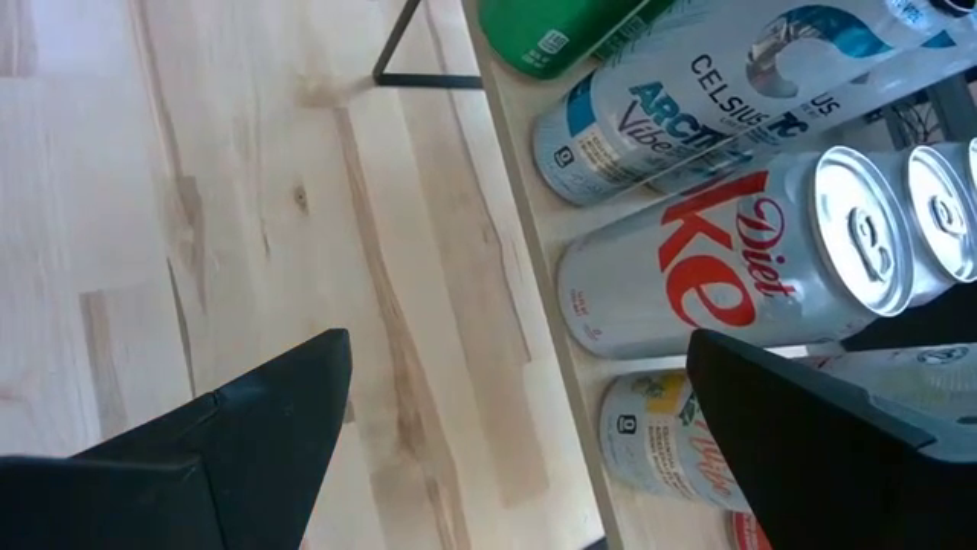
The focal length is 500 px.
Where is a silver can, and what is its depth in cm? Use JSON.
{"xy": [918, 170], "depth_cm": 18.8}
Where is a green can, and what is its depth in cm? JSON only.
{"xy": [544, 32], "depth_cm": 23.5}
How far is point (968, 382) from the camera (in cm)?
12.8
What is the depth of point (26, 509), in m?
0.039
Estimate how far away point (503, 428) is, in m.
0.374
